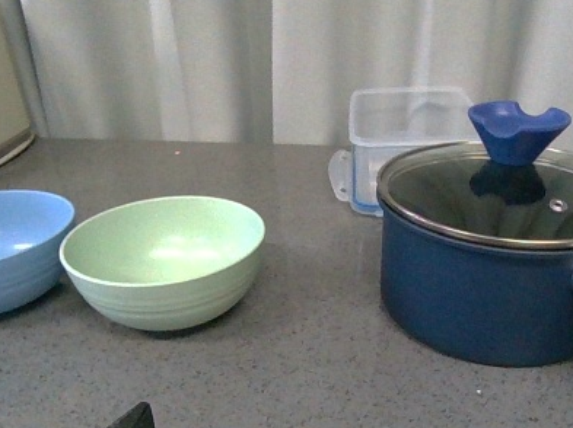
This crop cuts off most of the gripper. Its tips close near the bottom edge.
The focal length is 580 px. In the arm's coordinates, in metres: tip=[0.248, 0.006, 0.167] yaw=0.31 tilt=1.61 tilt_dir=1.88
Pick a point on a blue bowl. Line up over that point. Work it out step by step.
Blue bowl: pixel (8, 261)
Going straight down, the gripper lands: below the image
Offset right in the image ≈ -0.221 m
Offset up in the image ≈ 0.257 m
Image right, in the arm's axes = (cos(yaw), sin(yaw)) = (cos(0.31), sin(0.31)) = (0.952, 0.305)
Image up, in the arm's axes = (-sin(yaw), cos(yaw)) = (-0.305, 0.952)
Move = offset right · image right + offset up · image up = -0.221 · (0.952, 0.305) + 0.257 · (-0.305, 0.952) = (-0.289, 0.177) m
New position = tip + move = (0.248, 0.006) + (-0.289, 0.177) = (-0.041, 0.183) m
Length of the move = √((-0.289)² + 0.177²) = 0.339 m
Lined up before moving (within 0.02 m)? 0.339 ≥ 0.02, so no
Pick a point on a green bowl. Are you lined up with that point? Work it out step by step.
Green bowl: pixel (164, 264)
Going straight down, the gripper lands: below the image
Offset right in the image ≈ -0.144 m
Offset up in the image ≈ 0.327 m
Image right, in the arm's axes = (cos(yaw), sin(yaw)) = (cos(0.31), sin(0.31)) = (0.952, 0.305)
Image up, in the arm's axes = (-sin(yaw), cos(yaw)) = (-0.305, 0.952)
Move = offset right · image right + offset up · image up = -0.144 · (0.952, 0.305) + 0.327 · (-0.305, 0.952) = (-0.237, 0.267) m
New position = tip + move = (0.248, 0.006) + (-0.237, 0.267) = (0.011, 0.273) m
Length of the move = √((-0.237)² + 0.267²) = 0.357 m
Lined up (within 0.02 m)? 0.357 ≥ 0.02, so no
